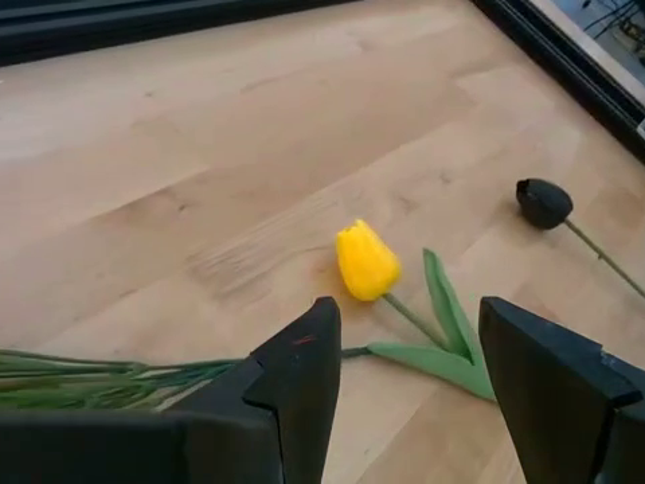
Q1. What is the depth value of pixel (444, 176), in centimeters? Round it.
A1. Roughly 34 cm.

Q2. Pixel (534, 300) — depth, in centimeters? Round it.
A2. I'd say 30 cm.

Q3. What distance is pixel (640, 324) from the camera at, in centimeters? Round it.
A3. That's 33 cm.

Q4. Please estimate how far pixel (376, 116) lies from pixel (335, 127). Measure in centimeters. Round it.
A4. Best guess: 4 cm.

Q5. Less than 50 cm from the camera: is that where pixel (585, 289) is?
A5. yes

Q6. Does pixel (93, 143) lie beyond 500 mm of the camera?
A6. no

